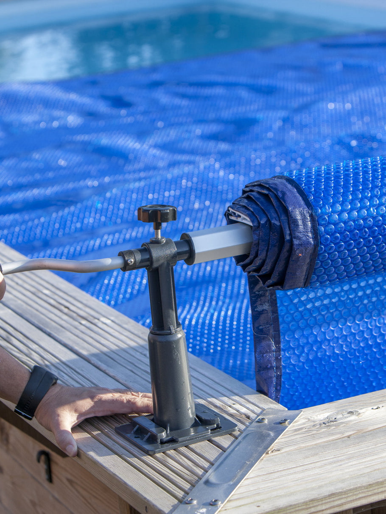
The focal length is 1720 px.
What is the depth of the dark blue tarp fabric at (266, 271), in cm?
237.7
